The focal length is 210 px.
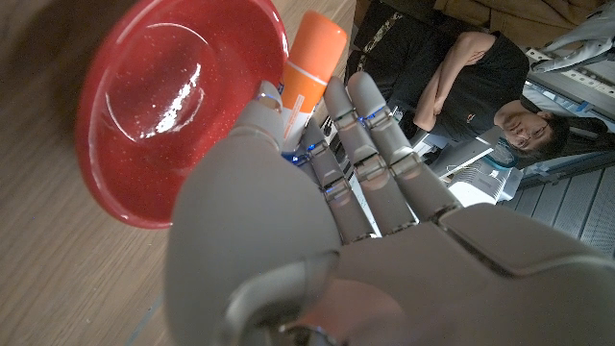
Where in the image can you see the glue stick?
(309,59)

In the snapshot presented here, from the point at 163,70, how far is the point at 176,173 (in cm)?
7.6

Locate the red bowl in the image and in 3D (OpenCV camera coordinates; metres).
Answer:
(144, 106), at (-0.118, -0.051, 0.153)

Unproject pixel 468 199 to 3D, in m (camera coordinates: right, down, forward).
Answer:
(1.237, 0.112, 1.648)

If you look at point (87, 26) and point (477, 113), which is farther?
point (477, 113)

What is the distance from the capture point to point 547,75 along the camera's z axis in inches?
49.88

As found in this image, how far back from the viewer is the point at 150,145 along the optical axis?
0.169 metres

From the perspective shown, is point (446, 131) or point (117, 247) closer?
point (117, 247)

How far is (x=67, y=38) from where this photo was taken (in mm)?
105

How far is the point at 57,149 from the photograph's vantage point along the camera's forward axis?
123 millimetres

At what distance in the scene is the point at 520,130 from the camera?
108.1 centimetres

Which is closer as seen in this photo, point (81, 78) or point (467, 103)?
point (81, 78)

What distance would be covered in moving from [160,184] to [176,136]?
41 millimetres

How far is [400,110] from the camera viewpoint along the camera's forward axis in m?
1.691

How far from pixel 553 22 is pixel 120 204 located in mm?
1663

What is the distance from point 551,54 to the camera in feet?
3.727

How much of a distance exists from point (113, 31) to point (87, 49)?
0.184ft

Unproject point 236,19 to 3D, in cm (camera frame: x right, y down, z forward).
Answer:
(-4.9, -10.4, 14.7)

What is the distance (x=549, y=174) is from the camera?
69.27 inches
